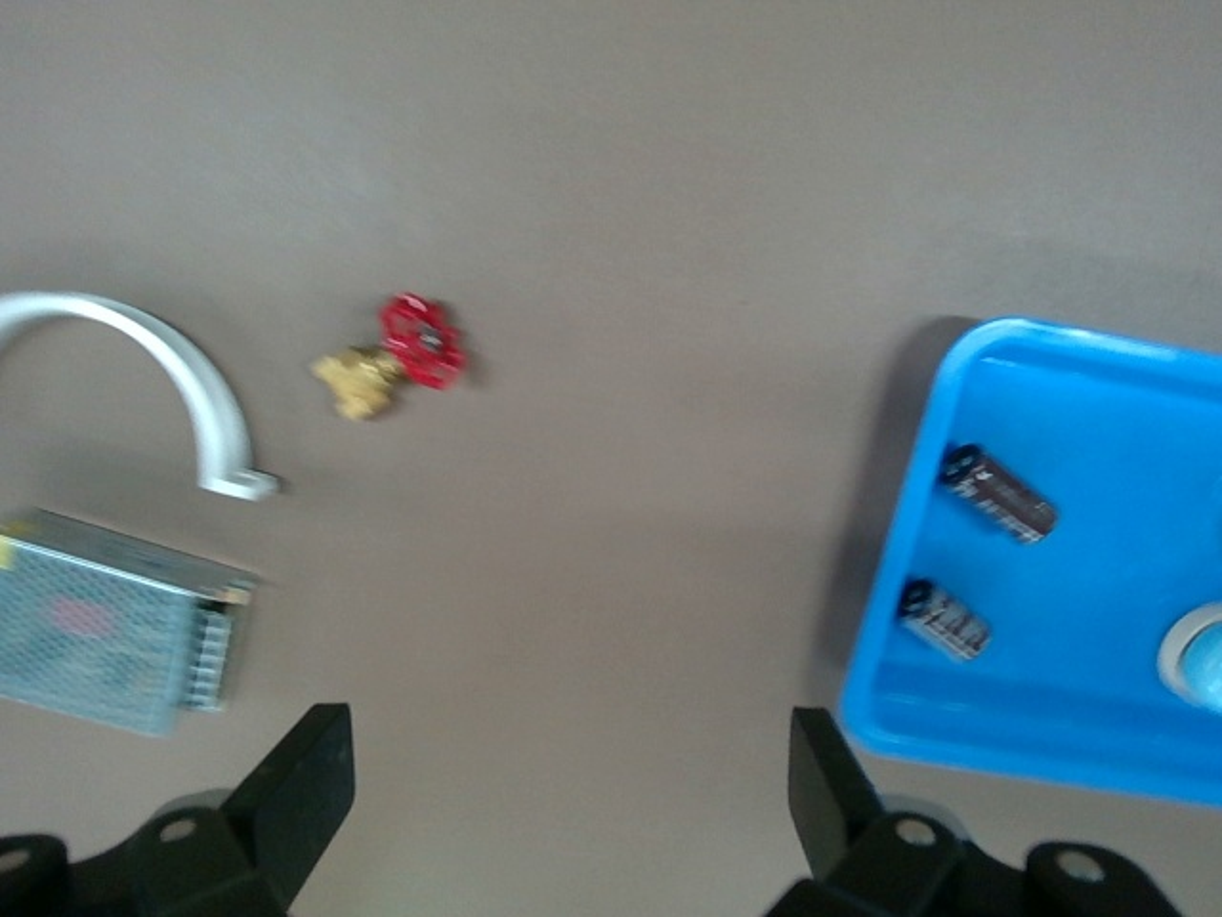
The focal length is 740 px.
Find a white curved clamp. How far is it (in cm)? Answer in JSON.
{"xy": [222, 444], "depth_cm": 40.0}
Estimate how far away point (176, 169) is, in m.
0.381
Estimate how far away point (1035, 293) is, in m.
0.405
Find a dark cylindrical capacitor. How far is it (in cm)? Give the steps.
Position in the image: (969, 472)
Opposite edges: (983, 511), (1013, 473)
Size in the image = sqrt((1013 - 983)^2 + (511 - 473)^2) = 48 px
Real size ≈ 2.5 cm
Depth = focal length * real size / size in the image = 740 * 2.5 / 48 = 38.5 cm
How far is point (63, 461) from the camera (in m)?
0.421
